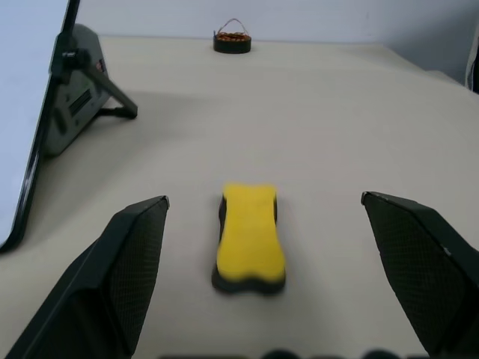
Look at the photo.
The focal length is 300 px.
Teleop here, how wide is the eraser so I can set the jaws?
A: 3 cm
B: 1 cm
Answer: A
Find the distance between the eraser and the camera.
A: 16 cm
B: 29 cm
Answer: A
